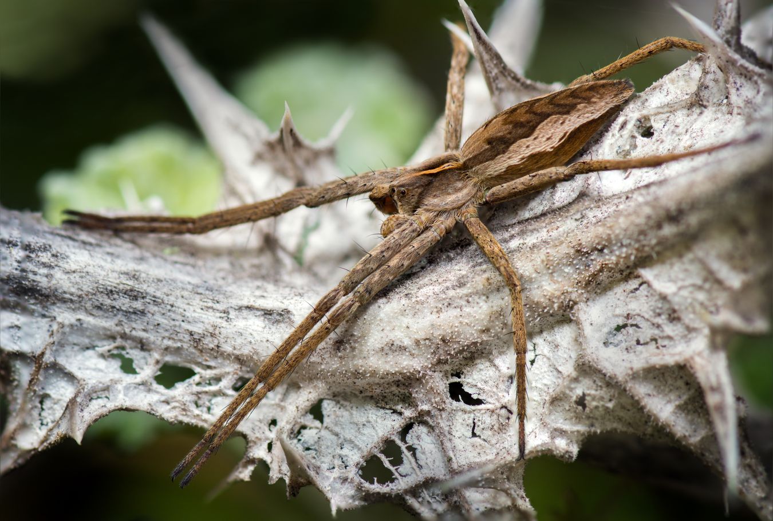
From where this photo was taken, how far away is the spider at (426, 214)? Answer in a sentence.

The camera is 0.039 meters from the spider at (426, 214).

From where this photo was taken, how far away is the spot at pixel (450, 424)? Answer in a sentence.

The camera is 0.034 meters from the spot at pixel (450, 424).

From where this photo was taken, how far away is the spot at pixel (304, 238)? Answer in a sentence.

The camera is 0.043 meters from the spot at pixel (304, 238).

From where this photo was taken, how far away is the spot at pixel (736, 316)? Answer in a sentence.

The camera is 0.029 meters from the spot at pixel (736, 316).

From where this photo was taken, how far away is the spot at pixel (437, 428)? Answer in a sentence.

The camera is 0.034 meters from the spot at pixel (437, 428).

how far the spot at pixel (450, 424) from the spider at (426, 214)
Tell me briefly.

Straight line: 0.011 meters.

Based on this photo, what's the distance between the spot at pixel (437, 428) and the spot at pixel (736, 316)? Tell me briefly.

About 0.014 meters apart.

